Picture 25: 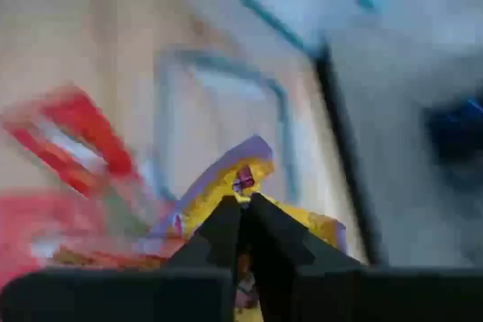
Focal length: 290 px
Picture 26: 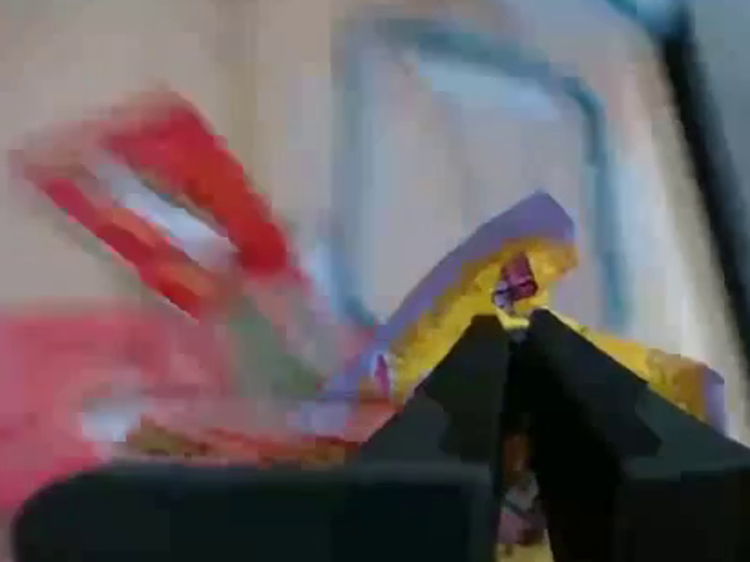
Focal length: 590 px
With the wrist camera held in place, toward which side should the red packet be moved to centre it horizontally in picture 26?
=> right
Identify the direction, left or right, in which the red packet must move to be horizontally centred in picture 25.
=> right
